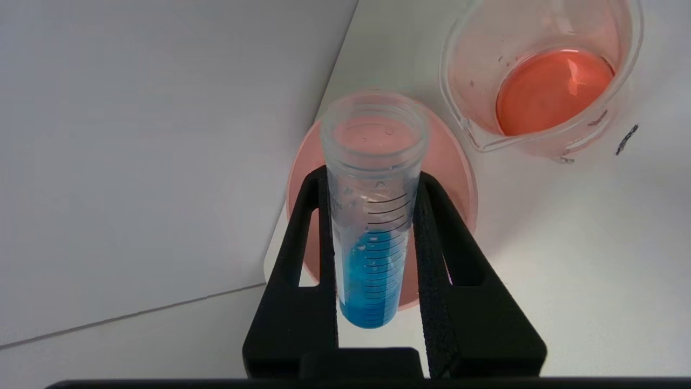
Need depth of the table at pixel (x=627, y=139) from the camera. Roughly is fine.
Approx. 22 centimeters
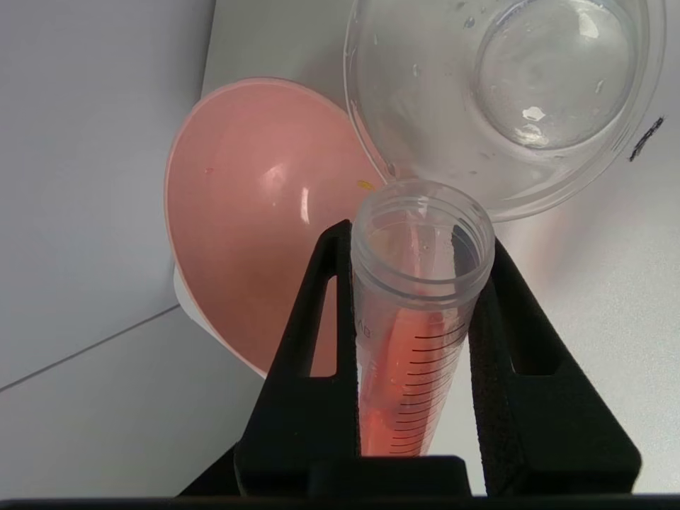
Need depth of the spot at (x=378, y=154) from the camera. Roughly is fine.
Approx. 14 centimeters
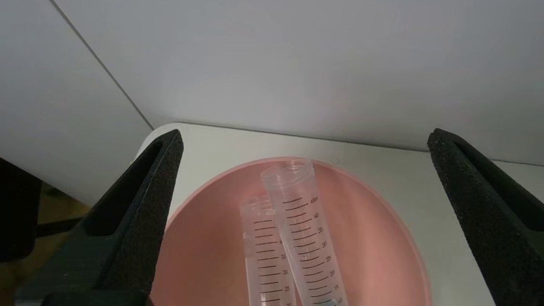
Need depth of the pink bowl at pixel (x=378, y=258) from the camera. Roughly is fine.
Approx. 19 centimeters
